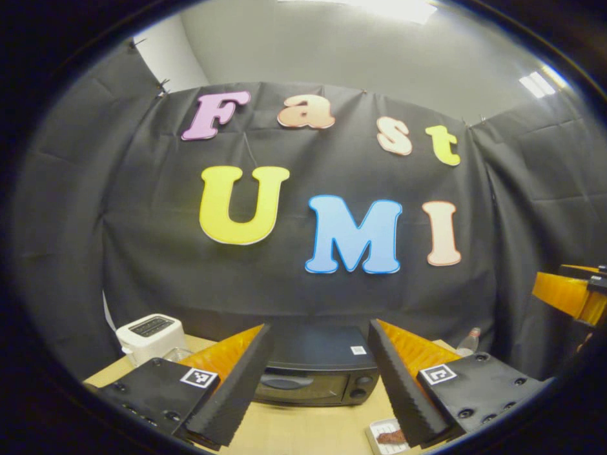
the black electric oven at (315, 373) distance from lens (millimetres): 312
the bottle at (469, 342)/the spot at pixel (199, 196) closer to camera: bottle at (469, 342)
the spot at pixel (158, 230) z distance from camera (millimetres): 687
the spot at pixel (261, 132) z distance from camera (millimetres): 769
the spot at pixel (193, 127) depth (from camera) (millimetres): 758
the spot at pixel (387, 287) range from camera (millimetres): 719
